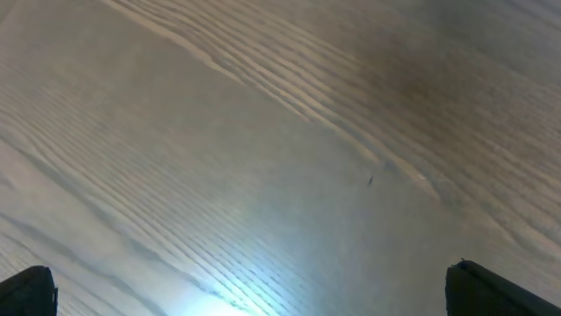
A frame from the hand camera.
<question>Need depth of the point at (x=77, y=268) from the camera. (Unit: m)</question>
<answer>Somewhere near 0.385m.</answer>
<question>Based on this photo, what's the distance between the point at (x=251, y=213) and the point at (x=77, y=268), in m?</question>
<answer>Approximately 0.189m.</answer>
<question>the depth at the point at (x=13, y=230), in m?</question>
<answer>It's 0.397m away.</answer>
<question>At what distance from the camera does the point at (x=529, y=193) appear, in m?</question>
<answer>The point at (x=529, y=193) sits about 0.349m away.</answer>
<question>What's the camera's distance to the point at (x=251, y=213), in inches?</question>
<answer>It's roughly 14.7in from the lens.</answer>
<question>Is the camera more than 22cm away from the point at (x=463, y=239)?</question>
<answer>Yes</answer>
